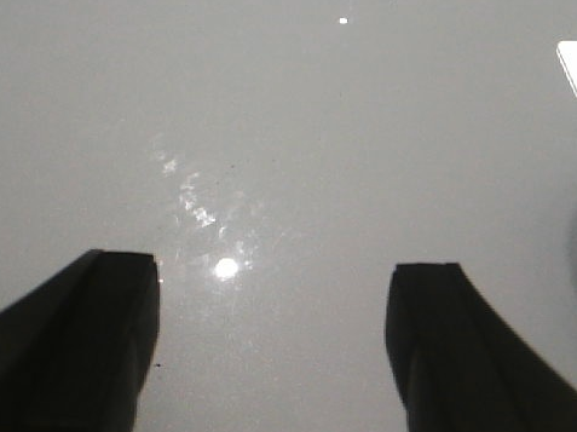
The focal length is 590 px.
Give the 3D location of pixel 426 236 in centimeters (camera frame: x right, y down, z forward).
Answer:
(9.2, 1.3, 40.0)

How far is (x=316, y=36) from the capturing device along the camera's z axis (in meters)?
0.519

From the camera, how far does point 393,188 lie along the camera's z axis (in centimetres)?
42.3

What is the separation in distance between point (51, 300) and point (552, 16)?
1.867 ft

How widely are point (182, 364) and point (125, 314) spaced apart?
263mm

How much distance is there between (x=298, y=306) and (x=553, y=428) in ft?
0.973

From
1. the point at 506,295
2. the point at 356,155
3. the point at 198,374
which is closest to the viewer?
the point at 198,374

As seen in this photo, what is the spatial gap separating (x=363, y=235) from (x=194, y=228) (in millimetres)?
113

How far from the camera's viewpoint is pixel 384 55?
0.506 meters

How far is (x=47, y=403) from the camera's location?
3.08 inches

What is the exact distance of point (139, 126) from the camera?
45.0cm

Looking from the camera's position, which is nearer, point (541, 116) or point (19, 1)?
point (541, 116)

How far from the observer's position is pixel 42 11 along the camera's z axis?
529 millimetres

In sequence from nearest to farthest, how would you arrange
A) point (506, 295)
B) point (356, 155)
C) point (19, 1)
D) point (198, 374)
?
point (198, 374) < point (506, 295) < point (356, 155) < point (19, 1)

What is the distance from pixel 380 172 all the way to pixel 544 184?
4.61 inches

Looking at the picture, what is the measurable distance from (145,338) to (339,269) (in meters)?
0.285

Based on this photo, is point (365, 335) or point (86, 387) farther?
point (365, 335)

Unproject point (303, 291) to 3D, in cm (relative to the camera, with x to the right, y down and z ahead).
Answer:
(0.9, 4.6, 37.5)

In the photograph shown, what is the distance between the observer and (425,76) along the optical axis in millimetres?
491

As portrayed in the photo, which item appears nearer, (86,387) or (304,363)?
(86,387)

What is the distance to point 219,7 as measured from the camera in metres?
0.540

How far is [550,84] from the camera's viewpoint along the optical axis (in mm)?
491

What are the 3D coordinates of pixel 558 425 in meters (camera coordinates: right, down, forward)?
(0.033, 0.025, 0.075)
